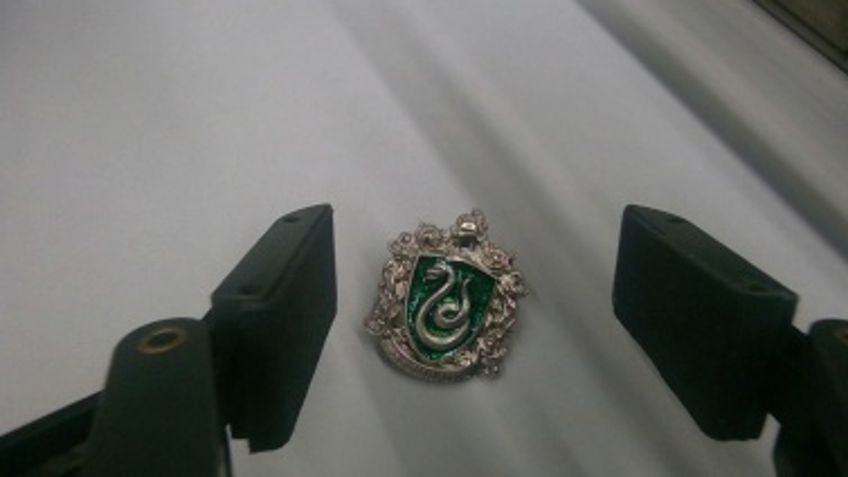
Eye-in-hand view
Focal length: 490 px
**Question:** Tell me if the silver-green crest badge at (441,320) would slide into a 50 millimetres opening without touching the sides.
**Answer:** yep

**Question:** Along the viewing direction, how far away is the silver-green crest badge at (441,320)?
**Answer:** approximately 0.110 metres

